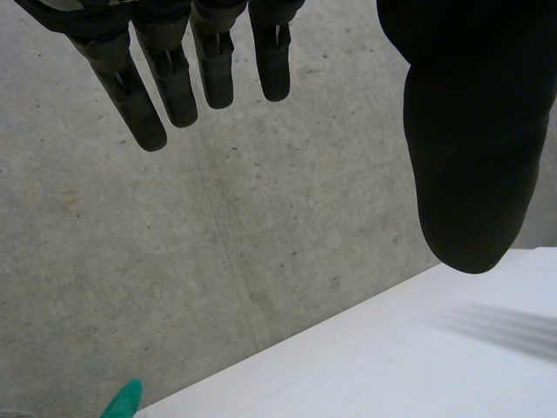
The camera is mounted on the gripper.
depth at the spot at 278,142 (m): 0.772
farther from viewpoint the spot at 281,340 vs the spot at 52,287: spot at 281,340
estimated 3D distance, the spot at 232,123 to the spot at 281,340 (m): 0.482
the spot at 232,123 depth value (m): 0.737
